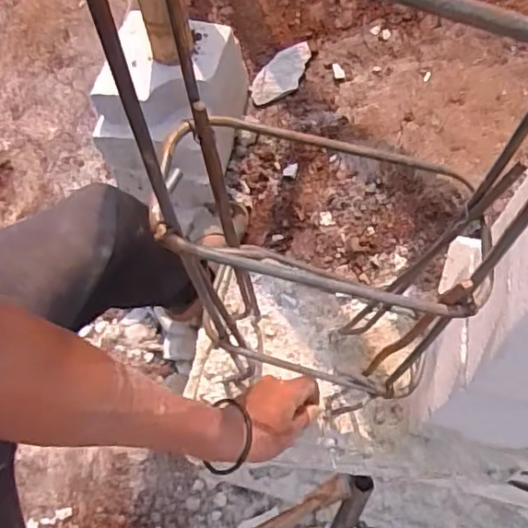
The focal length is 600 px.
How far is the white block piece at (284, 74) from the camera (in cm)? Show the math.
Edges: (253, 104), (310, 49)
True size ≈ 17.8 cm
Apparent size = √((310 − 253)² + (104 − 49)²) = 79 px
Depth = focal length × true size ÷ apparent size = 600 × 17.8 ÷ 79 = 135.2 cm
